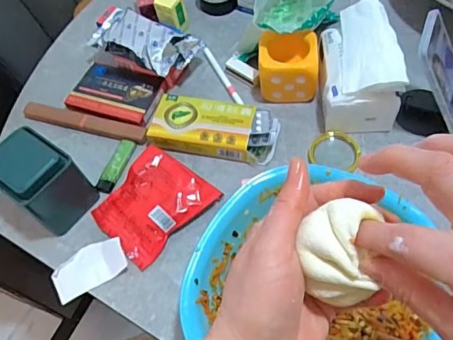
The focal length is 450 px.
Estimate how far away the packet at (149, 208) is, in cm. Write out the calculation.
Edge pixels: (128, 258), (206, 180)
Physical size: about 14.1 cm
Apparent size = sqrt((206 - 128)^2 + (258 - 180)^2) = 110 px
Distance = focal length * physical size / apparent size = 450 * 14.1 / 110 = 57.7 cm
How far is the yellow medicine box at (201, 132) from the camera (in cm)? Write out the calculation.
Edge pixels: (150, 120), (249, 136)
Physical size: about 14.1 cm
Apparent size = sqrt((249 - 150)^2 + (136 - 120)^2) = 100 px
Distance = focal length * physical size / apparent size = 450 * 14.1 / 100 = 63.5 cm
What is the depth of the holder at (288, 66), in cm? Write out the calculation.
Edge pixels: (288, 33), (287, 103)
Physical size: about 10.1 cm
Apparent size = sqrt((288 - 287)^2 + (103 - 33)^2) = 70 px
Distance = focal length * physical size / apparent size = 450 * 10.1 / 70 = 64.9 cm
